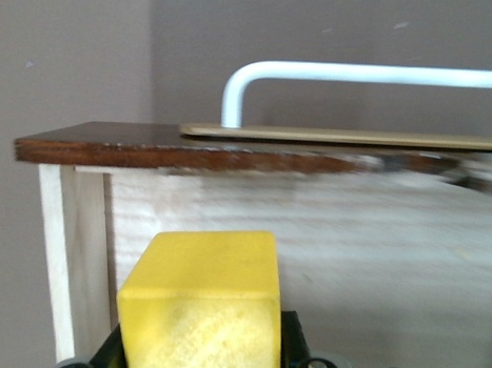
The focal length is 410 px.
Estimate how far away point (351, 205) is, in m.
0.230
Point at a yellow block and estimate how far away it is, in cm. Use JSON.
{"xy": [199, 297], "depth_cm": 12.5}
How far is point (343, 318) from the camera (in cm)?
25.1
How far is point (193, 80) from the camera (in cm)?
31.8
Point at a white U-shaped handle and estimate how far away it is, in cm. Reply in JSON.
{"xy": [459, 78], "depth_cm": 19.3}
